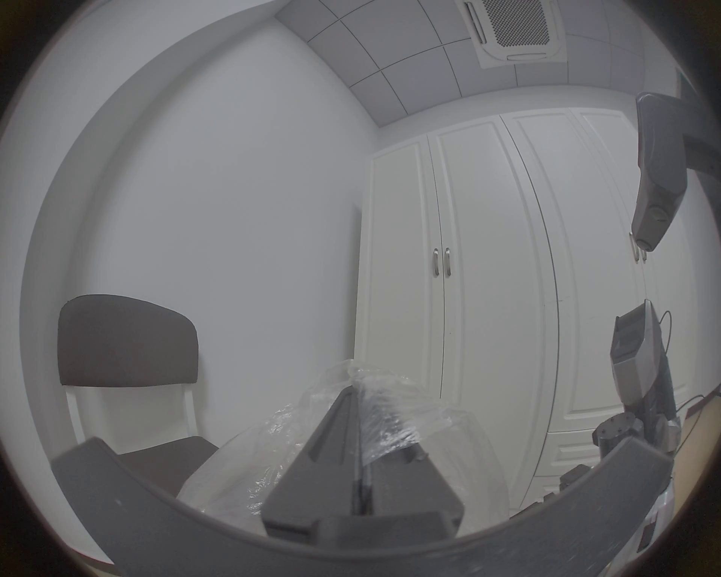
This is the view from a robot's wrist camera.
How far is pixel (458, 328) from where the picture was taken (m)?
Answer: 0.638 m
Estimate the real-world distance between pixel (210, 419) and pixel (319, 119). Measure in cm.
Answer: 169.7 cm
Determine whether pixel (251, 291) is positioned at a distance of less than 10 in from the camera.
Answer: no
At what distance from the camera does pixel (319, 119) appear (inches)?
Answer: 40.5 in
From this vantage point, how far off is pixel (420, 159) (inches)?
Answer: 32.4 in
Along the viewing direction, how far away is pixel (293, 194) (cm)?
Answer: 88.2 cm
